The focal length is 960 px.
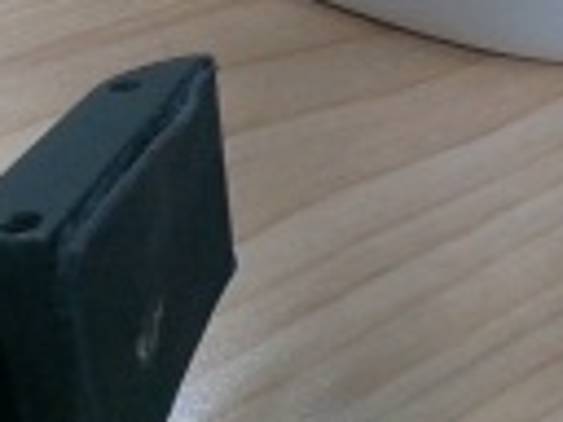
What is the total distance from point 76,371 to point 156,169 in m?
0.02

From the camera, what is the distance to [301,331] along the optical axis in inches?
5.50

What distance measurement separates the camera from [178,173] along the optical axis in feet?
0.32

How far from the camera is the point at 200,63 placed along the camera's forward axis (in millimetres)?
105

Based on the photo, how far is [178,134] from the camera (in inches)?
3.79

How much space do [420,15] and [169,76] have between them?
6.6 centimetres

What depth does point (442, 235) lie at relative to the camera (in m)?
0.15

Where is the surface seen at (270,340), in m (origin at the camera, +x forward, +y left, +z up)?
(0.139, 0.001, -0.018)

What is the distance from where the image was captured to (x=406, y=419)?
133 mm

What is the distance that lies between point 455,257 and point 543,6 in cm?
4.2

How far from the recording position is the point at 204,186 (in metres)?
0.10

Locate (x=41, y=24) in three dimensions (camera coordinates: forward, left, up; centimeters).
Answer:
(16.6, 3.8, 3.1)

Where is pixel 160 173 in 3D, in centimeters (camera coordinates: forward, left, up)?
(9.2, 1.1, 0.4)

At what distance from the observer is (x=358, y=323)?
140 millimetres

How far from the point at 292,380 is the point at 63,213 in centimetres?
6.5

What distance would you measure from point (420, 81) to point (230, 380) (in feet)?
0.19

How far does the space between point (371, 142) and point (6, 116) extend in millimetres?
56

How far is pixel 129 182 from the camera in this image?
0.09 m
